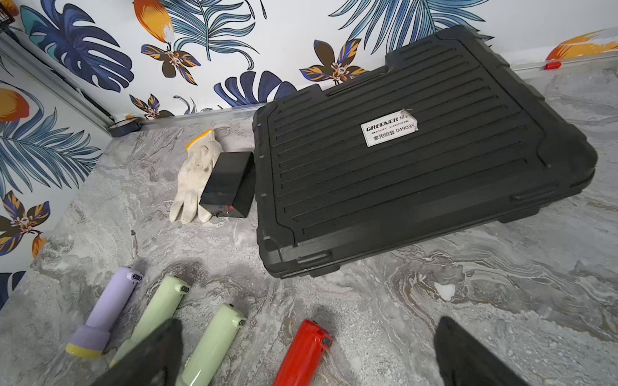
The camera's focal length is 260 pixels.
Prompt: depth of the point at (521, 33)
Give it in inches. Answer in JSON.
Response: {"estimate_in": 15.4}

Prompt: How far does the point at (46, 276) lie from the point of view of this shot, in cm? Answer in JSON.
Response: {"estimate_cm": 53.4}

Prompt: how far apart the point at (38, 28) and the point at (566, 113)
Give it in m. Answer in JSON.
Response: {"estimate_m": 0.984}

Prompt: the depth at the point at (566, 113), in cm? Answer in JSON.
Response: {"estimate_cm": 34.4}

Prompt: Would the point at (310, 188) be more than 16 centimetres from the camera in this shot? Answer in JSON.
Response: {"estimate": true}

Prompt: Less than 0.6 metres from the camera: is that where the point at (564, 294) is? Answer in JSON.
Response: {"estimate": true}

